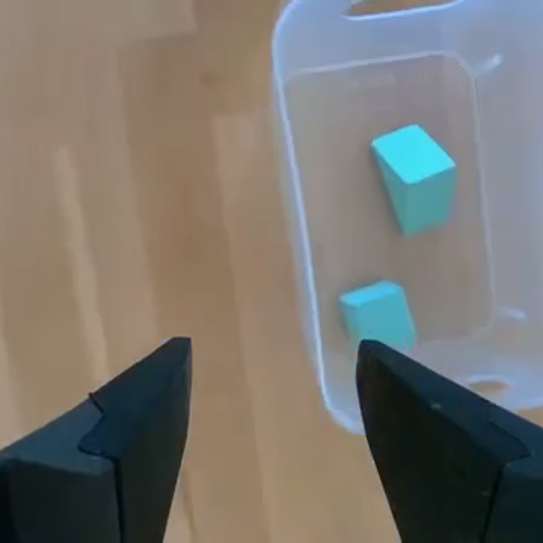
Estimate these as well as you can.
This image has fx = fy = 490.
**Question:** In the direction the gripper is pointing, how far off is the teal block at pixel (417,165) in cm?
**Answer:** 17.4

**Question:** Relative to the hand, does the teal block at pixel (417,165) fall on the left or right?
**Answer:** right

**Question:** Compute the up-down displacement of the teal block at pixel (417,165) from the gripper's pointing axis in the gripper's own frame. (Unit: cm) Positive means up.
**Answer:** 2.3

